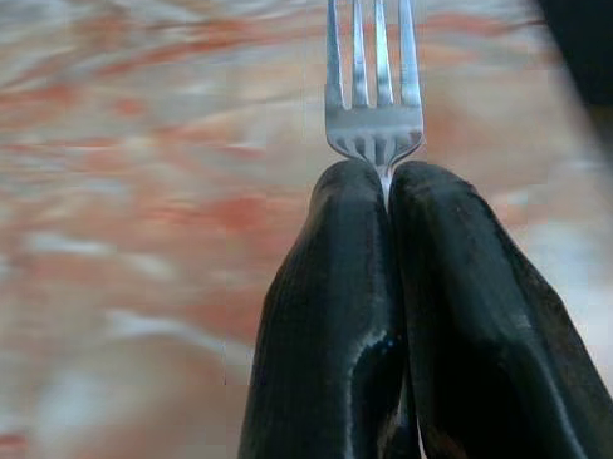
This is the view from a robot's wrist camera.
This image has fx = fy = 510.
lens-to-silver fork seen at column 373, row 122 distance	12 centimeters
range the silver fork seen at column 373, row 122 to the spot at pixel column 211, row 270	12 centimeters
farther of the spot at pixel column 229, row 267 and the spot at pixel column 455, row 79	the spot at pixel column 455, row 79
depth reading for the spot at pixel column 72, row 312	20 centimeters
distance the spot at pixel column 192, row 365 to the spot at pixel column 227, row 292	3 centimeters
